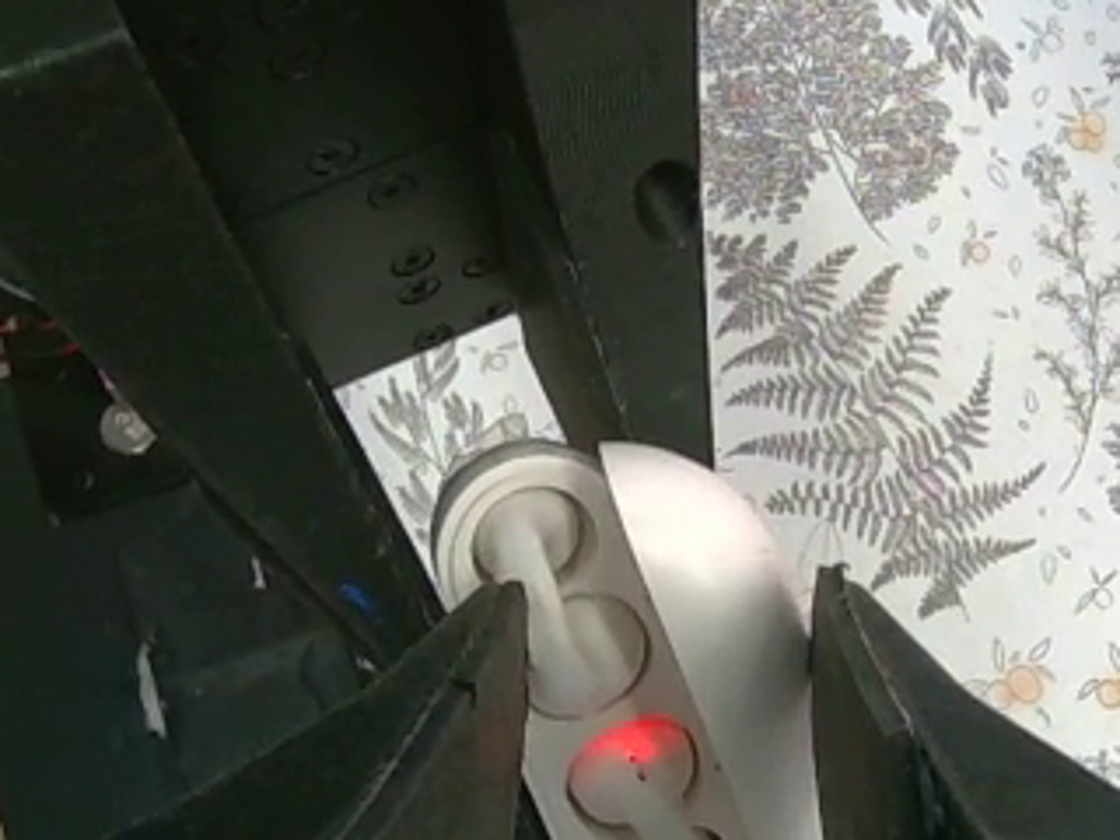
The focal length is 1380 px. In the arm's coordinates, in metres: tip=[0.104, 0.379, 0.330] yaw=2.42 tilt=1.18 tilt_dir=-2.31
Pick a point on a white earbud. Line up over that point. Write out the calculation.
White earbud: pixel (628, 778)
Going straight down, the gripper lands at: (663, 631)
Error right in the picture ≈ -0.003 m
Error up in the picture ≈ -0.016 m
Picture right, in the arm's axes = (cos(yaw), sin(yaw)) = (cos(2.42), sin(2.42)) = (-0.751, 0.661)
Picture up, in the arm's axes = (-sin(yaw), cos(yaw)) = (-0.661, -0.751)
Move = error right × picture right + error up × picture up = -0.003 × (-0.751, 0.661) + (-0.016) × (-0.661, -0.751) = (0.013, 0.010) m
Goal = tip + move = (0.104, 0.379) + (0.013, 0.010) = (0.117, 0.389) m
Distance to move = √(0.013² + 0.010²) = 0.016 m
Lined up before moving (within 0.02 m)? 0.016 < 0.02, so yes
